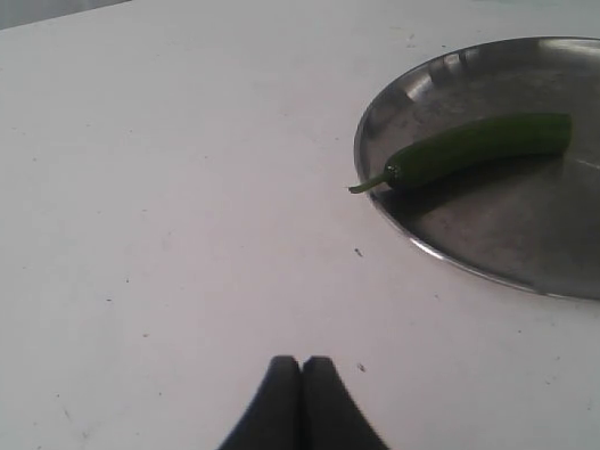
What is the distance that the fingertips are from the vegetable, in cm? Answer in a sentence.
The vegetable sits 26.3 cm from the gripper's fingertips.

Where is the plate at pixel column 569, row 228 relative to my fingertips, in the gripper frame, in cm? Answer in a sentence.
The gripper should go 15.3 cm right, 2.9 cm down and 20.0 cm forward.

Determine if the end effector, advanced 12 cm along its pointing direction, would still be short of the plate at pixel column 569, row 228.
Yes

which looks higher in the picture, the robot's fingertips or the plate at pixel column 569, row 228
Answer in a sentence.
The plate at pixel column 569, row 228 is higher in the picture.

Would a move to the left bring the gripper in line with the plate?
No

